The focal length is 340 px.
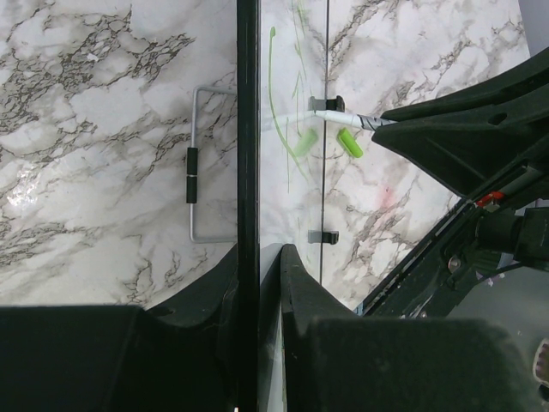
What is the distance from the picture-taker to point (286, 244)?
14.3 centimetres

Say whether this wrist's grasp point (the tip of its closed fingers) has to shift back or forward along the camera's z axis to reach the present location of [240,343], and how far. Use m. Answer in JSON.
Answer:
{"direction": "back", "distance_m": 0.053}

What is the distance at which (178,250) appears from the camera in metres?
0.33

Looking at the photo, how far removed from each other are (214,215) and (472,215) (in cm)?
43.3

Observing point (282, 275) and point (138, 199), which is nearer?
point (282, 275)

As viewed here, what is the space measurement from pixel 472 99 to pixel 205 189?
23.9 cm

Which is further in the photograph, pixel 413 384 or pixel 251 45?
pixel 251 45

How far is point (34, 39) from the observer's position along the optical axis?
0.26 meters

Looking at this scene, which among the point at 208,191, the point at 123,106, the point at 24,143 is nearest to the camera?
the point at 24,143

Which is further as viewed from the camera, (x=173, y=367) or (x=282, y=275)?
(x=282, y=275)

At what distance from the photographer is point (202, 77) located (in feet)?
1.07

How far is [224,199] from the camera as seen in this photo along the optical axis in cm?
34.9

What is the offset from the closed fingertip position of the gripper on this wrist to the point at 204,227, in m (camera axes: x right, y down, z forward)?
(-0.067, -0.001, 0.193)

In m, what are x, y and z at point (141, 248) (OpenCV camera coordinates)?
(-0.128, 0.036, 0.315)

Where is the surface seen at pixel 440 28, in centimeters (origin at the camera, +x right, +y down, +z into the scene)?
(23.6, -26.1, 47.9)

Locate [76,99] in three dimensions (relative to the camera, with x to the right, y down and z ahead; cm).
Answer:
(-16.7, -9.3, 27.8)

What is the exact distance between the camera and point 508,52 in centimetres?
56.3

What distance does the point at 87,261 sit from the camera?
0.967ft

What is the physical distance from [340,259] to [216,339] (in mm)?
379

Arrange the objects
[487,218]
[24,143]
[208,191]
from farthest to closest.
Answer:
[487,218] > [208,191] > [24,143]

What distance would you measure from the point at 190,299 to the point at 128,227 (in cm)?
25.2

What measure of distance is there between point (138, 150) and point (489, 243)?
53.5 cm

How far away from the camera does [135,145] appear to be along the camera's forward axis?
303 mm

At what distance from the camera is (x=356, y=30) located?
0.41 metres

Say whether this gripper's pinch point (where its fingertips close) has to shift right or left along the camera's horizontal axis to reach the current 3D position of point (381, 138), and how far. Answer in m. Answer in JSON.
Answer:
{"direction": "right", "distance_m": 0.083}

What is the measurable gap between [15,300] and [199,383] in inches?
11.53

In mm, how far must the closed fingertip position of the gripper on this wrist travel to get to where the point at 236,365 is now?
60
